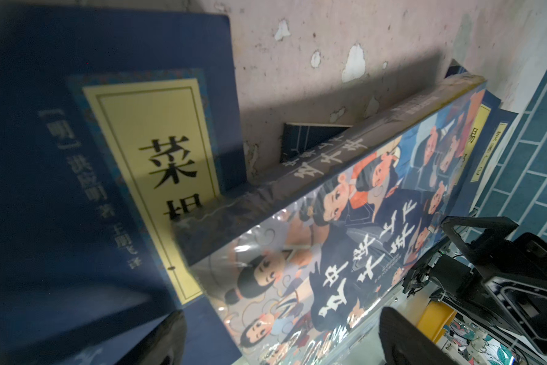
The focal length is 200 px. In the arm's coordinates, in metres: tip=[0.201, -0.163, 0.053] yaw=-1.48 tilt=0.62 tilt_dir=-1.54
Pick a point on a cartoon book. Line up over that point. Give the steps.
Cartoon book: pixel (296, 253)
Spot straight below the gripper: (270, 305)
Error right in the picture ≈ 0.015 m
Error up in the picture ≈ 0.023 m
Picture right, in the arm's axes = (cos(yaw), sin(yaw)) = (cos(-1.48), sin(-1.48)) = (0.091, -0.996)
Picture up, in the arm's axes = (-sin(yaw), cos(yaw)) = (0.996, 0.091)
Move = error right * picture right + error up * picture up = 0.015 * (0.091, -0.996) + 0.023 * (0.996, 0.091) = (0.024, -0.013) m
New position = tip + move = (0.201, -0.163) + (0.024, -0.013) = (0.225, -0.176) m
Length of the move = sqrt(0.024^2 + (-0.013)^2) = 0.027 m
Lined up before the move (within 0.02 m)? 0.027 >= 0.02, so no
